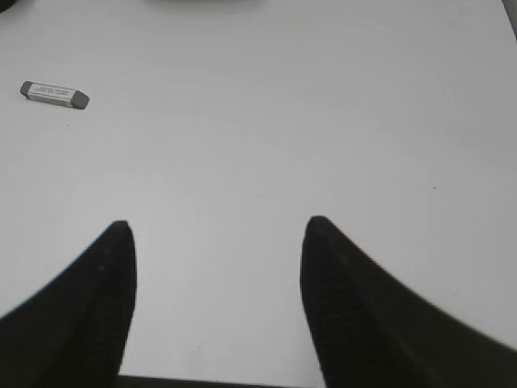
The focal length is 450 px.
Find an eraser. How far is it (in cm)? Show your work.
Location: (51, 94)
Endpoints: (20, 88), (88, 101)
Span in pixels = √((88 - 20)² + (101 - 88)²) = 69 px
Real span ≈ 6.7 cm
Distance = focal length · real span / span in pixels = 450 · 6.7 / 69 = 43.7 cm
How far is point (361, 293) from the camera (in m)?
0.083
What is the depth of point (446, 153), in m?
0.401
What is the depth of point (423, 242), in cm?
36.0
